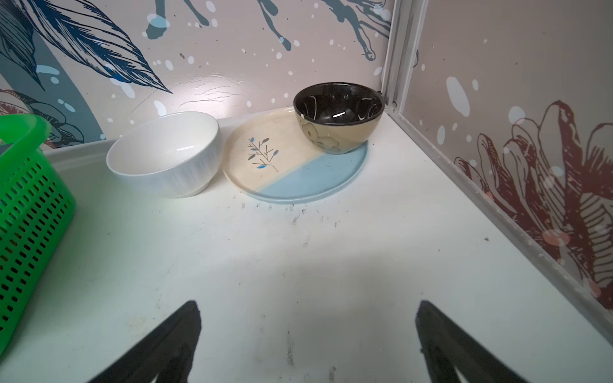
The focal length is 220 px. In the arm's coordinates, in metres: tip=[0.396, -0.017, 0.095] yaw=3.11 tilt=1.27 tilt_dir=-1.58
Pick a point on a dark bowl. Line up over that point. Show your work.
Dark bowl: at (337, 116)
Spot straight below the gripper: (311, 356)
Error right in the image ≈ 0.041 m
Error up in the image ≈ 0.267 m
Image right, in the arm's axes = (cos(yaw), sin(yaw)) = (cos(3.11), sin(3.11)) = (-1.000, 0.032)
Image up, in the arm's axes = (-sin(yaw), cos(yaw)) = (-0.032, -1.000)
Move = error right · image right + error up · image up = 0.041 · (-1.000, 0.032) + 0.267 · (-0.032, -1.000) = (-0.050, -0.266) m
New position = tip + move = (0.396, -0.017) + (-0.050, -0.266) = (0.346, -0.283) m
Distance to move = √((-0.050)² + (-0.266)²) = 0.271 m
Lined up to begin with (within 0.02 m)? 0.271 ≥ 0.02, so no
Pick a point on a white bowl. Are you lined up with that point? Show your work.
White bowl: at (166, 155)
Spot straight below the gripper: (311, 356)
Error right in the image ≈ -0.200 m
Error up in the image ≈ 0.209 m
Image right, in the arm's axes = (cos(yaw), sin(yaw)) = (cos(3.11), sin(3.11)) = (-1.000, 0.032)
Image up, in the arm's axes = (-sin(yaw), cos(yaw)) = (-0.032, -1.000)
Move = error right · image right + error up · image up = -0.200 · (-1.000, 0.032) + 0.209 · (-0.032, -1.000) = (0.193, -0.215) m
New position = tip + move = (0.396, -0.017) + (0.193, -0.215) = (0.589, -0.232) m
Distance to move = √(0.193² + (-0.215)²) = 0.289 m
Lined up (within 0.02 m)? 0.289 ≥ 0.02, so no
